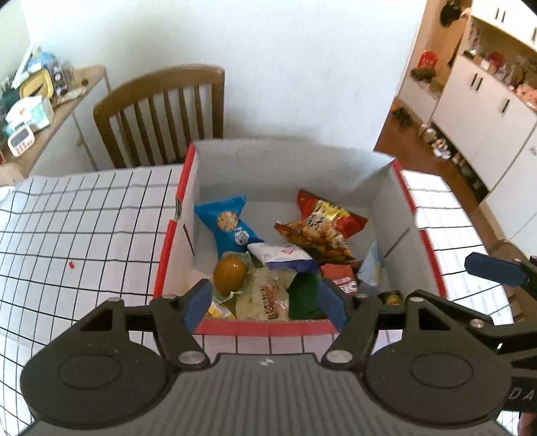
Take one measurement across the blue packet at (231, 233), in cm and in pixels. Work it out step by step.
Real size ≈ 6.9 cm
Opposite edges: (218, 201), (239, 252)
Size in pixels = √((239 - 218)² + (252 - 201)²) = 55 px
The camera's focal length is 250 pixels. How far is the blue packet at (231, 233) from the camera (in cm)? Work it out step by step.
Distance = focal length · real size / size in pixels = 250 · 6.9 / 55 = 31.4 cm
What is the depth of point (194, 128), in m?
0.884
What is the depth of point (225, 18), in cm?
66.5
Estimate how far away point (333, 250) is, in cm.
29.3
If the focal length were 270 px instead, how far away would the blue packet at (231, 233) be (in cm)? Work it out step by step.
Distance = focal length · real size / size in pixels = 270 · 6.9 / 55 = 33.9 cm
